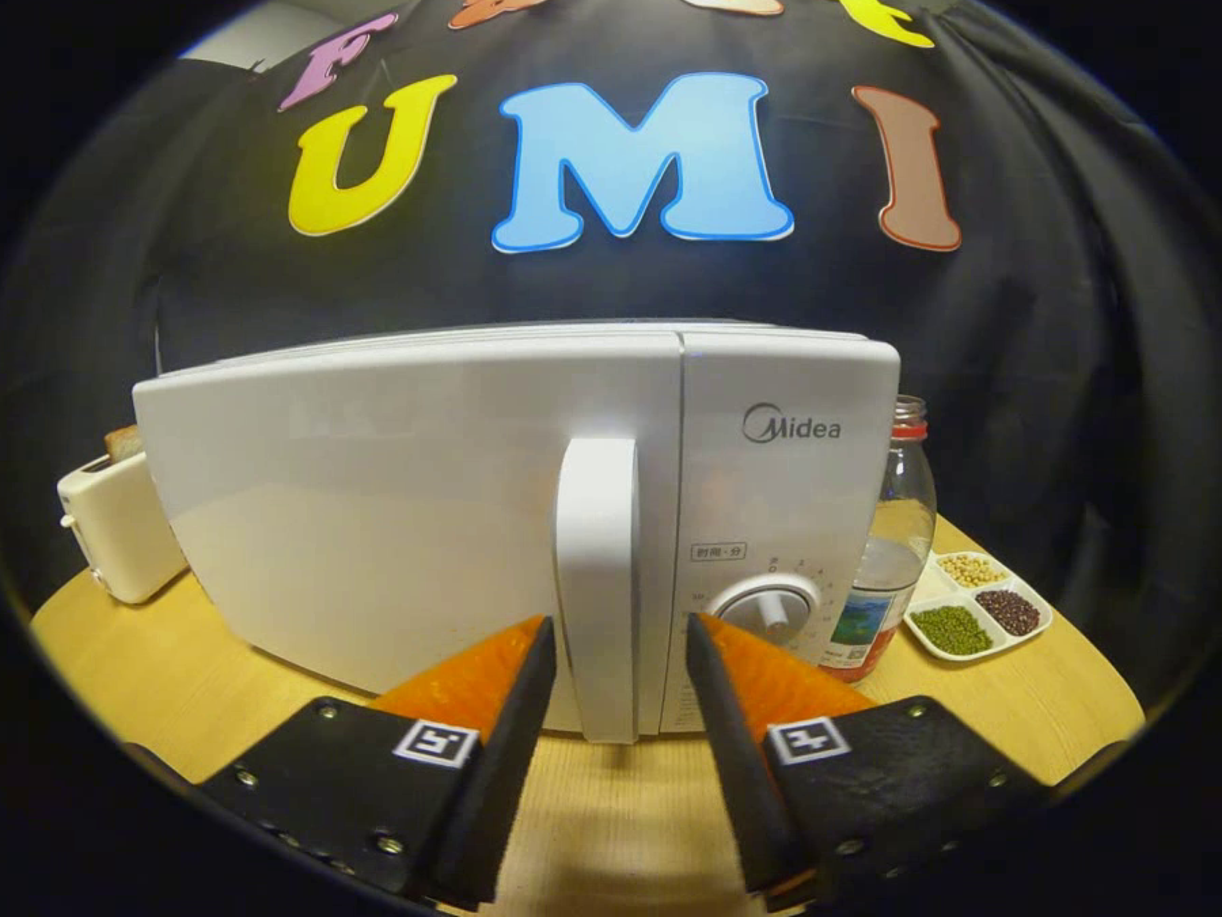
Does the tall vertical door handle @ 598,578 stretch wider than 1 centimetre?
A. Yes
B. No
A
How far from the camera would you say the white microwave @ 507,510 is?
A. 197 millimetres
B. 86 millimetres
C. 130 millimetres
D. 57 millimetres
C
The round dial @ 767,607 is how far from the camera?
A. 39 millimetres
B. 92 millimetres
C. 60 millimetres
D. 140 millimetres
D
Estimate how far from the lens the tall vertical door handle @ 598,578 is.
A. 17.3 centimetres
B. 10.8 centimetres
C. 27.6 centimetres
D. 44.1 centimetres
B
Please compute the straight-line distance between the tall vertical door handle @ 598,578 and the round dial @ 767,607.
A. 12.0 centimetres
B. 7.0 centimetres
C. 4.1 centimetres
B
